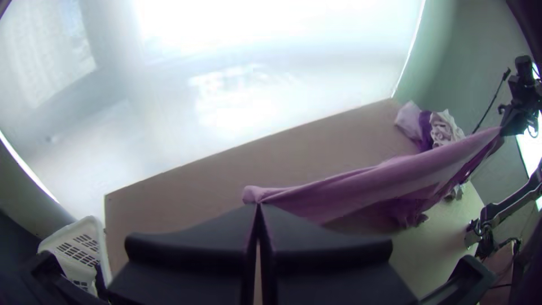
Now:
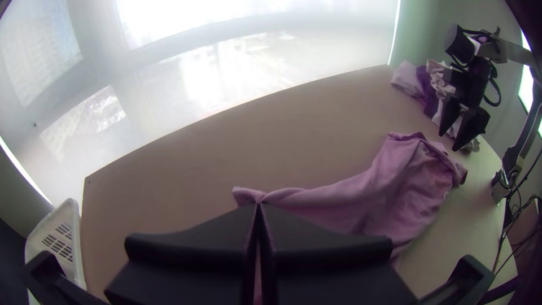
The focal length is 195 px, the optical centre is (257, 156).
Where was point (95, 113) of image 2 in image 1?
[113, 128]
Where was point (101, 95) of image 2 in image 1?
[120, 112]
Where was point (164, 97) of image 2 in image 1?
[183, 117]
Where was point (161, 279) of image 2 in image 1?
on the gripper
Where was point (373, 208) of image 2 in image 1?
hidden
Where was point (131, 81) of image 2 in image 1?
[152, 101]
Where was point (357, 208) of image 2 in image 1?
hidden
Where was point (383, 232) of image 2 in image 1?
hidden
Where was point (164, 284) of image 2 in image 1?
on the gripper
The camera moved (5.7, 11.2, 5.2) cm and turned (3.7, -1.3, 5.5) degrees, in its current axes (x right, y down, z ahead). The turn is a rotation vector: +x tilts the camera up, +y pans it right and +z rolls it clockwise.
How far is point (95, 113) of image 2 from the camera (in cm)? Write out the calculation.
In image 1: (113, 128)
Lens distortion: too large to triangulate
Depth by eye ≈ 40.7 cm
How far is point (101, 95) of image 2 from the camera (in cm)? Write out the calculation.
In image 1: (120, 112)
Lens distortion: too large to triangulate
Depth by eye ≈ 39.1 cm
